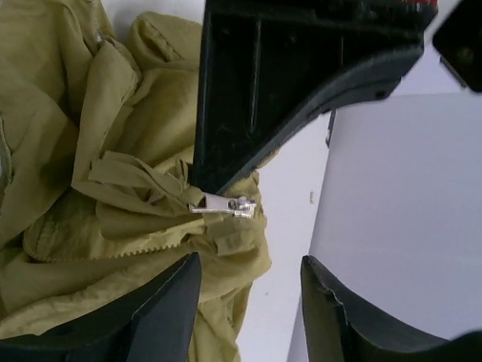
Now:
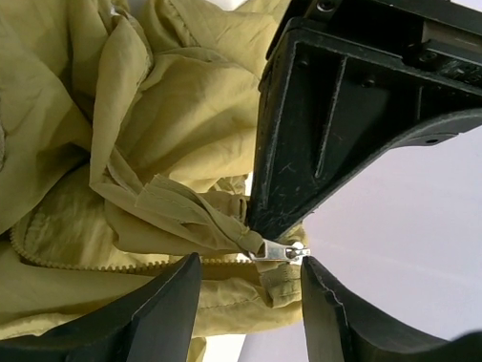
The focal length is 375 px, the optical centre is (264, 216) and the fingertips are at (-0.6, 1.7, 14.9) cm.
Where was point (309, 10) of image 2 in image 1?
out of view
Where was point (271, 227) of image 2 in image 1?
[211, 182]
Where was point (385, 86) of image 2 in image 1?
[307, 42]
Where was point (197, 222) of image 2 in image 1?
[143, 185]
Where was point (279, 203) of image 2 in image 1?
[216, 160]
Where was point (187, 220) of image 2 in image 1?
[133, 184]
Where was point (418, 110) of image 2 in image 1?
[341, 57]
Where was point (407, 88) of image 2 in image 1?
[328, 40]
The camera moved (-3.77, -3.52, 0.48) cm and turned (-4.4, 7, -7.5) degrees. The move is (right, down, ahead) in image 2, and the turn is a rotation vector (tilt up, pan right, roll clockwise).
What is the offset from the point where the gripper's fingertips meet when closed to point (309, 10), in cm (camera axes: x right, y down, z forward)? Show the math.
Same point in image 1: out of view, so can't triangulate
Estimated depth ~ 14.2 cm
Right of the camera = (x - centre x) * depth / focal length = (309 - 264) * 14.2 / 375 = 1.7 cm
Down from the camera = (y - centre y) * depth / focal length = (10 - 216) * 14.2 / 375 = -7.8 cm
Offset = (right, down, depth) - fingertips = (1.7, -7.8, 14.2) - (-0.6, 1.7, 14.9) = (2.3, -9.5, -0.7) cm
Between the fingers? no
